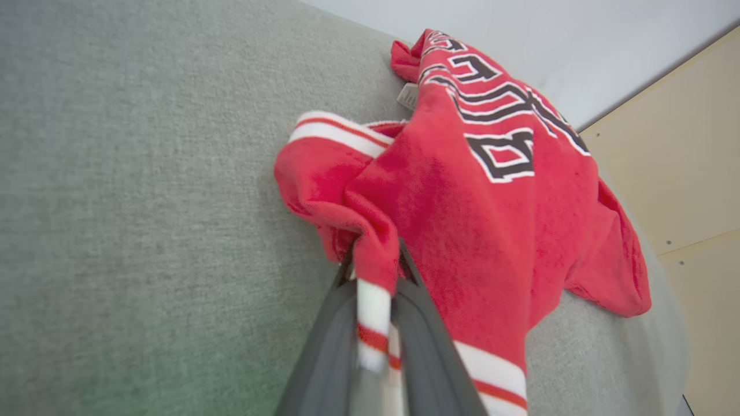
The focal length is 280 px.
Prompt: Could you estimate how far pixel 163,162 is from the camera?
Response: Roughly 11.1cm.

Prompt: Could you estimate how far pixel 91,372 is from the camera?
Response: Roughly 7.2cm.

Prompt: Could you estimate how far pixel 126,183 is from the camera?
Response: Roughly 10.1cm.

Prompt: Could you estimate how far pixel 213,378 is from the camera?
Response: Roughly 8.4cm.

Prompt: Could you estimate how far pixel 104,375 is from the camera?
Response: Roughly 7.3cm.

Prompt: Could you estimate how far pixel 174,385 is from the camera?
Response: Roughly 7.9cm.

